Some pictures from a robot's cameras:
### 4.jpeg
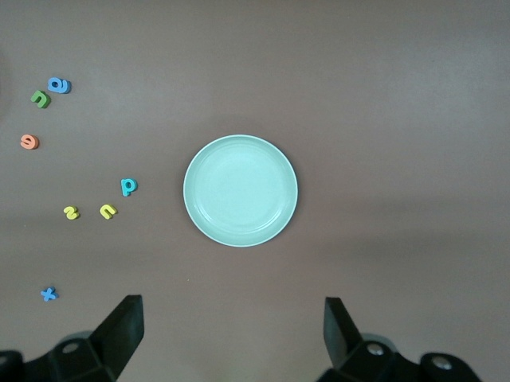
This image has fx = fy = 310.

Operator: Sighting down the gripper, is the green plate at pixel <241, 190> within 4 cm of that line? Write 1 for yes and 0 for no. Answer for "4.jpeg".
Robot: 1
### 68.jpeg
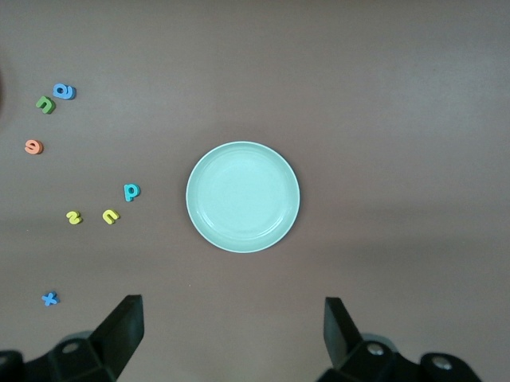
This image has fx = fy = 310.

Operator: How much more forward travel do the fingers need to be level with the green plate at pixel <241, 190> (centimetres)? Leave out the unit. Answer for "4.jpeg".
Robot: 39.7
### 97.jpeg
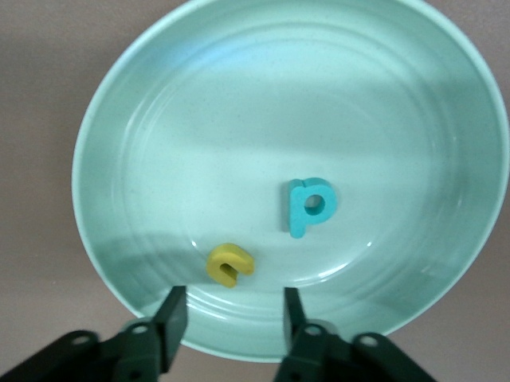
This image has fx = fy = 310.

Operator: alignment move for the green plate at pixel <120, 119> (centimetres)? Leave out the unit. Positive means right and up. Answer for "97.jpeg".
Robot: -4.6, 9.4
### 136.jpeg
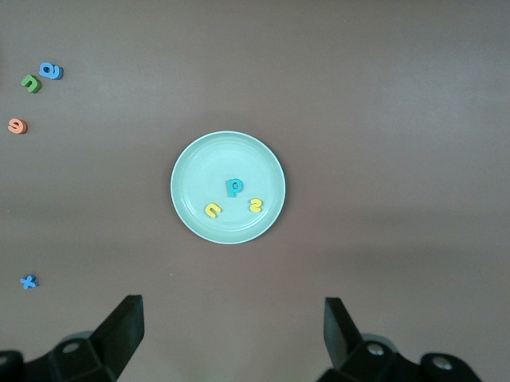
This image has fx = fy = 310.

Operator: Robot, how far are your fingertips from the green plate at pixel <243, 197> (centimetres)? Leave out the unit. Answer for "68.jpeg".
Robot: 39.8
